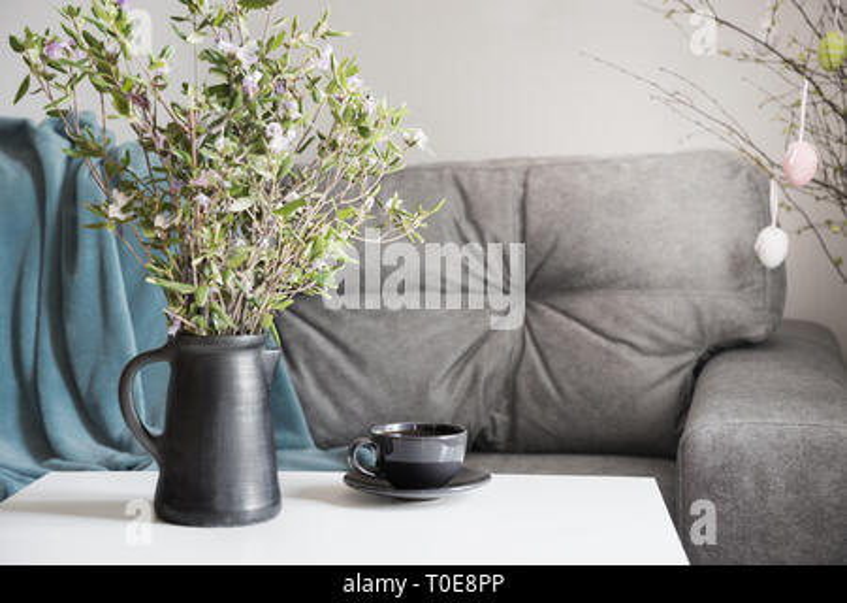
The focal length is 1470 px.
Input: From the image, estimate how long the sofa cushion really is. Round it.
Output: 79 cm
Input: From the image, estimate how long the black coffee cup really is. Round it.
Output: 12 cm
Input: From the image, estimate how long the pitcher handle at column 130, row 398 really is. Round it.
Output: 11 cm
Input: From the image, estimate how long the black saucer really is. Round it.
Output: 15 cm
